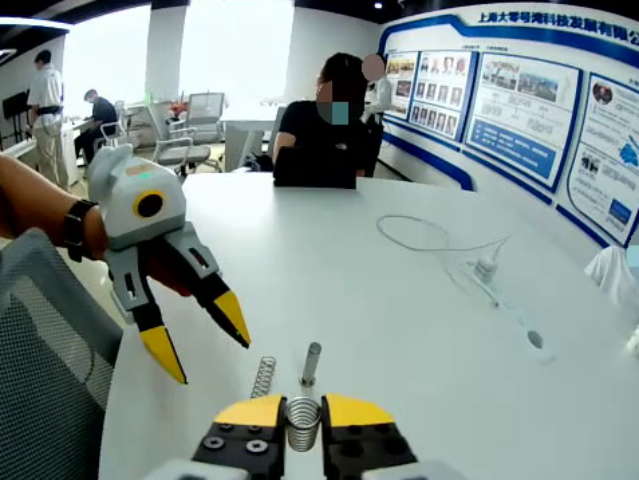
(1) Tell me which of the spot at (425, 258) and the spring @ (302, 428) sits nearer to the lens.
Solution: The spring @ (302, 428) sits closer.
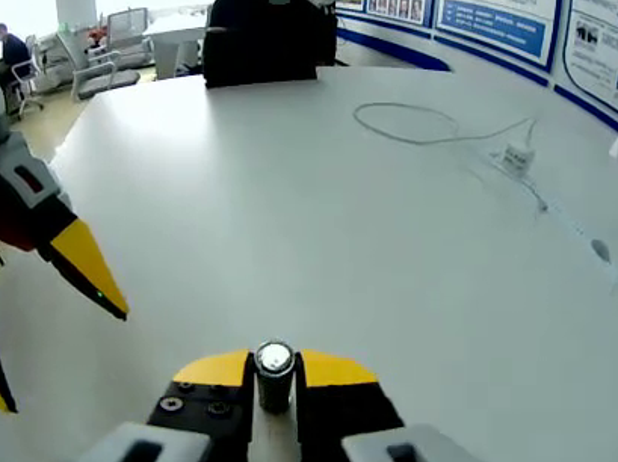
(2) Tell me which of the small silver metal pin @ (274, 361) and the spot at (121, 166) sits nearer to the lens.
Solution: The small silver metal pin @ (274, 361) sits closer.
